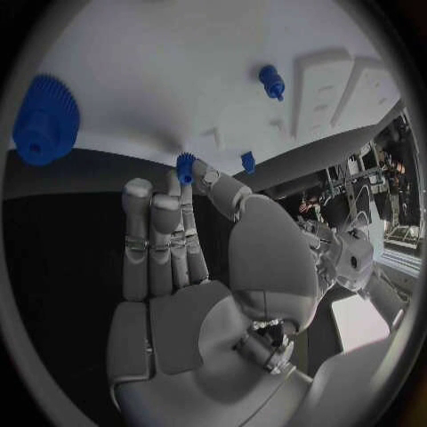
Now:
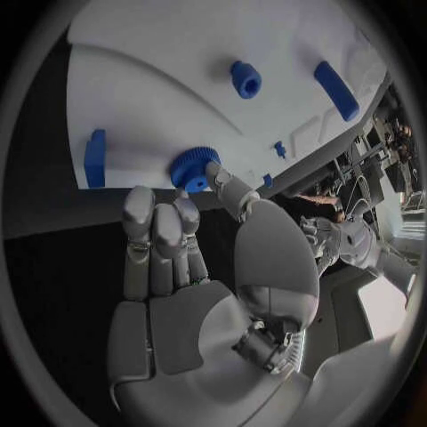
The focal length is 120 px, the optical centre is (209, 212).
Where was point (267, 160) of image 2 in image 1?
[246, 116]
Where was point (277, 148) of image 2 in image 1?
[267, 77]
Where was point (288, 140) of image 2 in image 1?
[290, 80]
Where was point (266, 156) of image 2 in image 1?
[243, 102]
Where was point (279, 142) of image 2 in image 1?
[271, 68]
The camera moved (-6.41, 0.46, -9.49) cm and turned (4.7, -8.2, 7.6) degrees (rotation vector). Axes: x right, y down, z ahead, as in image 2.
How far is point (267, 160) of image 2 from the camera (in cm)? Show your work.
In image 1: (246, 116)
Lens distortion: too large to triangulate
Depth by eye ~ 19.4 cm
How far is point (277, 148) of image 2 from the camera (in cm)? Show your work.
In image 1: (267, 77)
Lens distortion: too large to triangulate
Depth by eye ~ 14.9 cm
